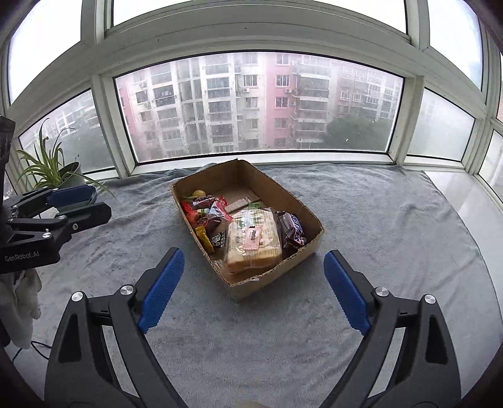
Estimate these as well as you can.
Operator: Tell me the move, in the camera's own directions (left/right, up/down, forward/back), that brings the bagged bread loaf at (254, 245) to where the cardboard box at (233, 179) is. [metres] Positive means right and up and forward. Return JSON.
Robot: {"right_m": -0.046, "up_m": 0.110, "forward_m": 0.173}
Operator: With the gripper fingers opening to 0.058 m, is the bagged bread loaf too wide to fit between them? Return JSON.
Robot: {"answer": true}
